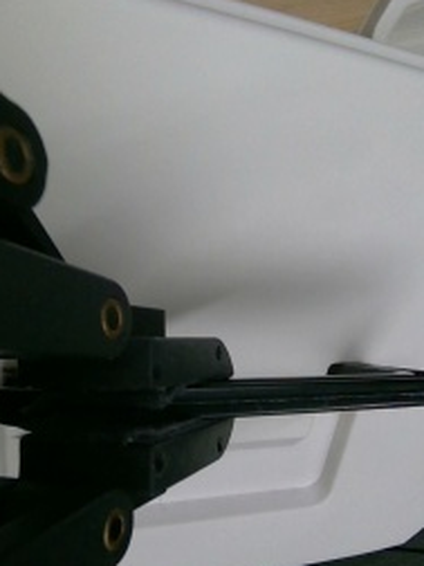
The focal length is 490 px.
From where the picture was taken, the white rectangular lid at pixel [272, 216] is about 168 millimeters away.
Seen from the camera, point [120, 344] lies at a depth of 73 millimeters.
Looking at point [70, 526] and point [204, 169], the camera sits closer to point [70, 526].
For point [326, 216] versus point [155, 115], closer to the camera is point [155, 115].
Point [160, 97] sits 127 millimeters from the camera.
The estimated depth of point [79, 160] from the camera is 124 millimeters.
